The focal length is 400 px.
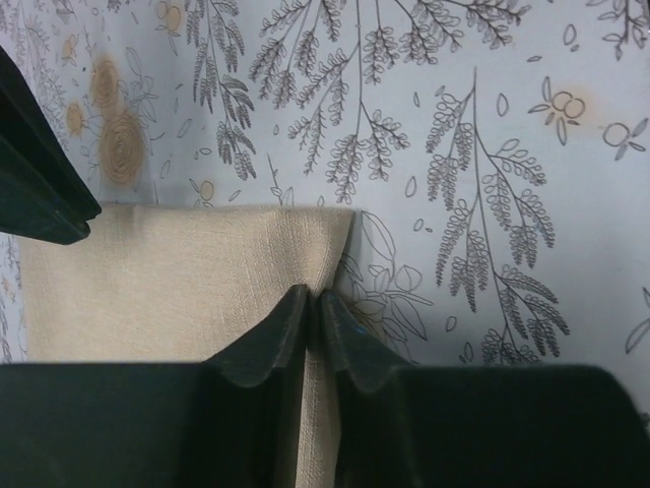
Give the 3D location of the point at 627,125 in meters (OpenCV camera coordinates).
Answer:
(0.082, -0.032, 0.104)

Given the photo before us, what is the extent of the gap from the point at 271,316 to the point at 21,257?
254 mm

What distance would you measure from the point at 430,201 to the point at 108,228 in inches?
6.81

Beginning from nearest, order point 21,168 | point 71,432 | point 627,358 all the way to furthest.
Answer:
1. point 71,432
2. point 627,358
3. point 21,168

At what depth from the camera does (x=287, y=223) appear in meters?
0.157

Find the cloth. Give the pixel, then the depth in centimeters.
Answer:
[204, 295], 18.2 centimeters

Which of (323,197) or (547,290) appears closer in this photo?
(547,290)

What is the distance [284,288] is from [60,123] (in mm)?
215

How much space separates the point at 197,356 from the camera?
187mm

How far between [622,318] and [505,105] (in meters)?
0.068

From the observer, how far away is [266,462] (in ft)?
0.207

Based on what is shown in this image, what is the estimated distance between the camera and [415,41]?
13.3 centimetres

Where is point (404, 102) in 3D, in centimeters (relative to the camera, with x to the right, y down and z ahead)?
(3.0, -5.0, 13.6)

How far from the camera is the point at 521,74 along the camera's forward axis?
11.6 cm

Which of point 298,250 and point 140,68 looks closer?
point 298,250

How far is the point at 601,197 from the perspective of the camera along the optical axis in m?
0.107

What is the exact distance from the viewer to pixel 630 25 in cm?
10.2

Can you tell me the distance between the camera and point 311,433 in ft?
0.492
